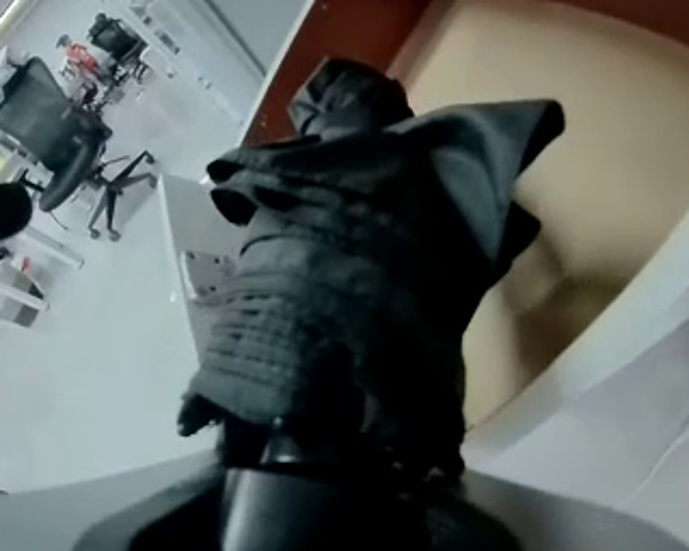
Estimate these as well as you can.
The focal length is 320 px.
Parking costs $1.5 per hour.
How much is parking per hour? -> Parking costs $1.5 per hour.
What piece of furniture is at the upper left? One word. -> Chair
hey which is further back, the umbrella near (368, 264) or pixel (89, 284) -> pixel (89, 284)
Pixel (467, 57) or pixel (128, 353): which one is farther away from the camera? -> pixel (128, 353)
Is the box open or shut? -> The box is open.
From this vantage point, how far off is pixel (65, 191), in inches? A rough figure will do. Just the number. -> 51
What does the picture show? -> A gripper's wrist camera view shows a bunched-up piece of black fabric, likely a folded umbrella, in front of an open box, with office chairs on a pale floor in the background.
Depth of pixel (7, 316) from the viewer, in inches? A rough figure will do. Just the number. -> 68
